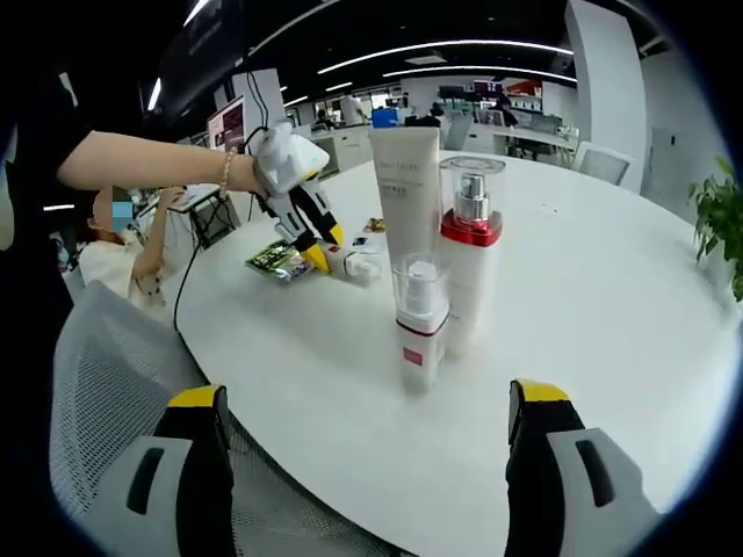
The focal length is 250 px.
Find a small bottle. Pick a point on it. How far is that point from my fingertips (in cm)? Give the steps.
Where the fingertips would meet: at (388, 380), depth ≈ 12.8 cm
Small bottle: at (422, 301), depth ≈ 13.5 cm
Ahead = object depth - fingertip depth = 13.5 - 12.8 = 0.7 cm
Right of the fingertips ≈ 1.9 cm
Down from the fingertips ≈ -4.3 cm
Total distance = sqrt(ahead^2 + right^2 + down^2) = sqrt(0.7^2 + 1.9^2 + (-4.3)^2) = 4.8 cm
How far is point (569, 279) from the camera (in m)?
0.255
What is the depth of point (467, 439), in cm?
15.0
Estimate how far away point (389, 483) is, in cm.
13.4
